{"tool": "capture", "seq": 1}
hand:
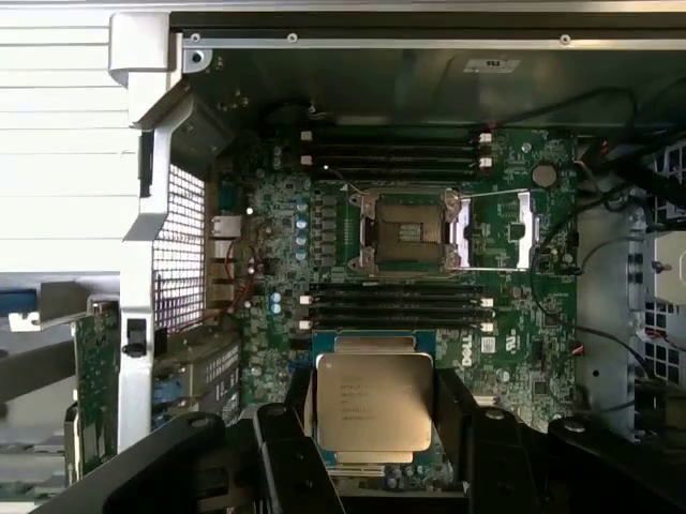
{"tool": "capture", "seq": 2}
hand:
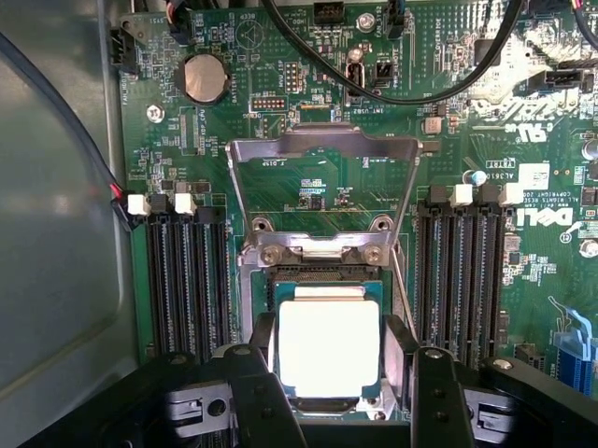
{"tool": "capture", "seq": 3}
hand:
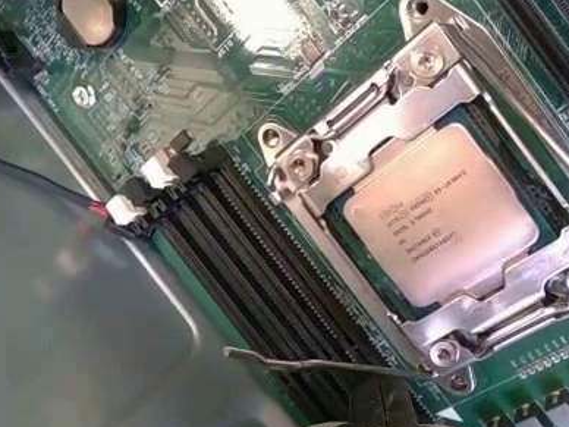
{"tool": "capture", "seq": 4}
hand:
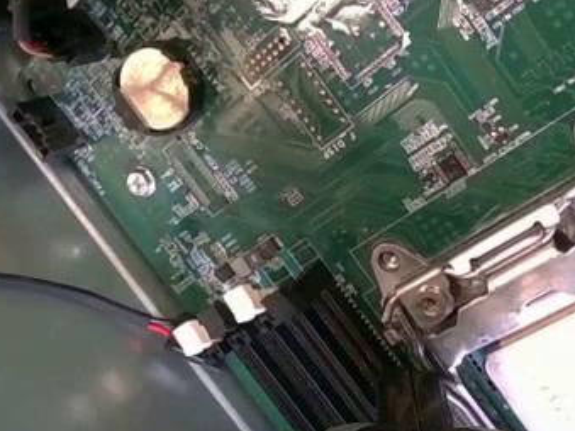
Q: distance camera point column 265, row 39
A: 15.4 centimetres
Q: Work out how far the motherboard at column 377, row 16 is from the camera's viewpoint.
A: 14.0 centimetres
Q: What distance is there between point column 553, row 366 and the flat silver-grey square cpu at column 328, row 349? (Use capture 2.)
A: 12.0 centimetres
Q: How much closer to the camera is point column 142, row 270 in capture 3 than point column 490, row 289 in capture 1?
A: 15.9 centimetres
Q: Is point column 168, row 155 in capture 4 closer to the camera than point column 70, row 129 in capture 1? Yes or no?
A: yes
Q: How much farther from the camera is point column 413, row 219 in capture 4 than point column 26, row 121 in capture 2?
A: 3.6 centimetres
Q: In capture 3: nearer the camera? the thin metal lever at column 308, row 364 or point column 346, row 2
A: point column 346, row 2
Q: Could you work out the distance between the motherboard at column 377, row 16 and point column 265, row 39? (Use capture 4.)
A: 2.8 centimetres
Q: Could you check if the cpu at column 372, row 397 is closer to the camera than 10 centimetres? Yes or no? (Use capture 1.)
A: no
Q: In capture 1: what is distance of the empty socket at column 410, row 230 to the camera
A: 36.1 centimetres
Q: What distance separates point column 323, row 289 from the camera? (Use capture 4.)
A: 16.2 centimetres
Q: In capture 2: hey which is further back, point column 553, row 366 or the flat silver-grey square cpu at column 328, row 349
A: point column 553, row 366
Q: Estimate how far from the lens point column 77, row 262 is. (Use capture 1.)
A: 38.8 centimetres
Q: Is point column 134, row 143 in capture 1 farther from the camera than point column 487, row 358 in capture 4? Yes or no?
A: yes
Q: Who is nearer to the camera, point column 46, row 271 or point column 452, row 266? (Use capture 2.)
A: point column 46, row 271
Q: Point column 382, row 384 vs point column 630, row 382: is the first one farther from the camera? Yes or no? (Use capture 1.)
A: no
